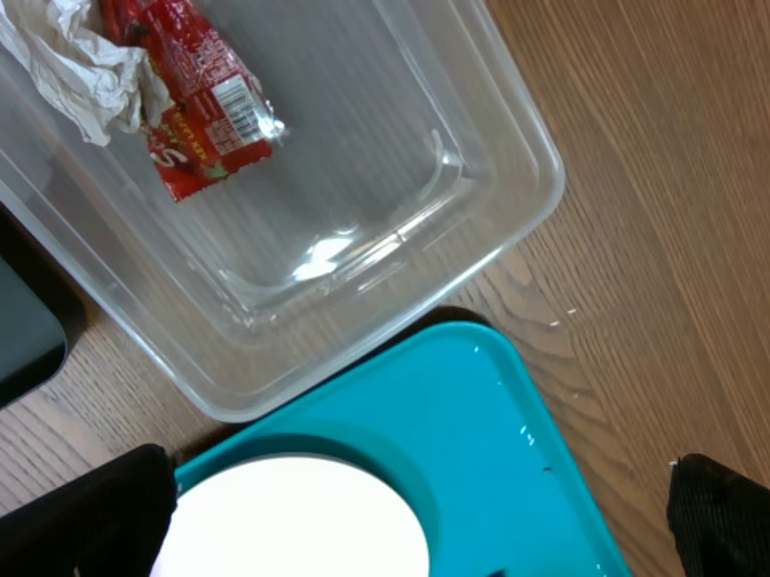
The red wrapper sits 9 in from the gripper's fingertips.
